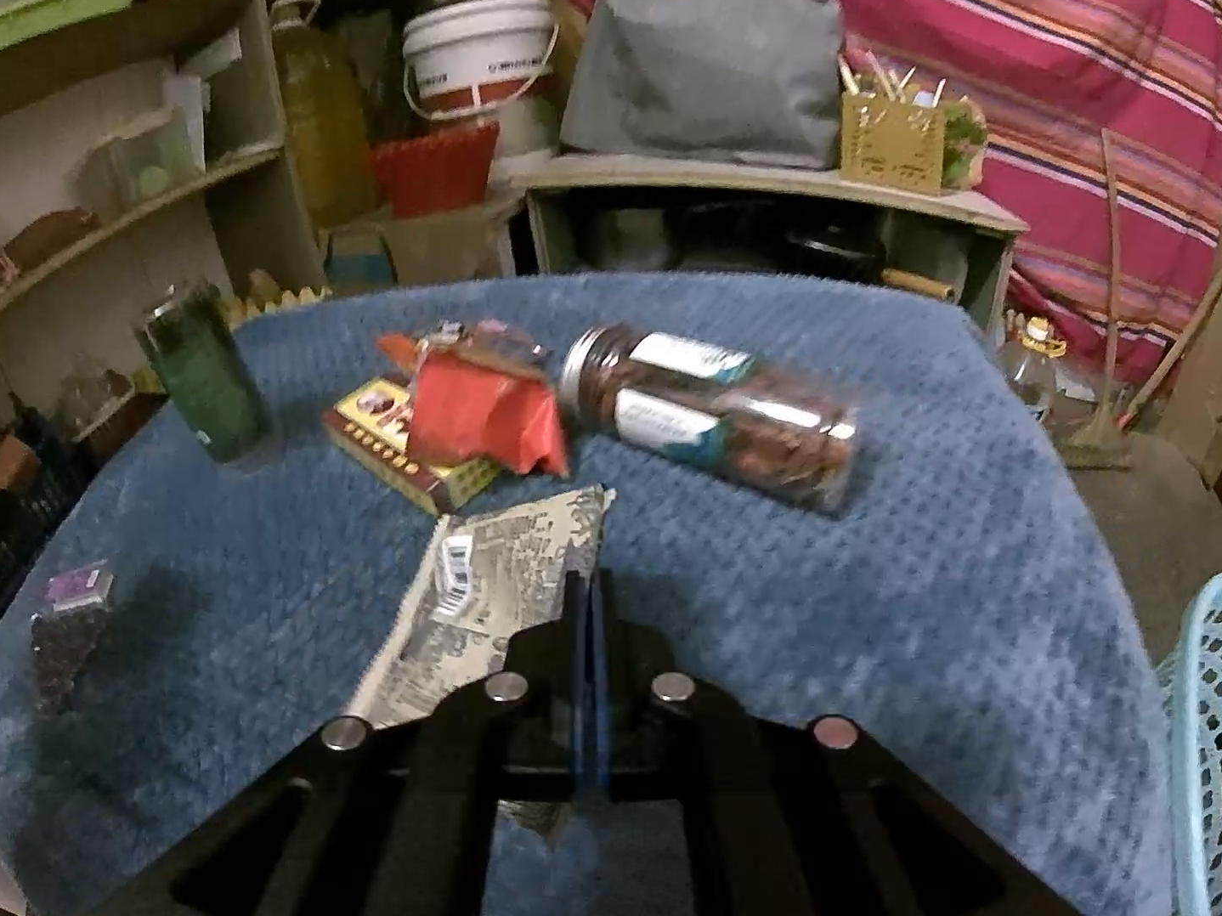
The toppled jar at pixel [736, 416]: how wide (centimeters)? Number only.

5.7

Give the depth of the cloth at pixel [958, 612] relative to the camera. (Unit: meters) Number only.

0.166

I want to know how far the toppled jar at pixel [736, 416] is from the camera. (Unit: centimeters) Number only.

22.1

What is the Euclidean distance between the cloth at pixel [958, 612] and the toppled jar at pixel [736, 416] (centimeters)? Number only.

13.0

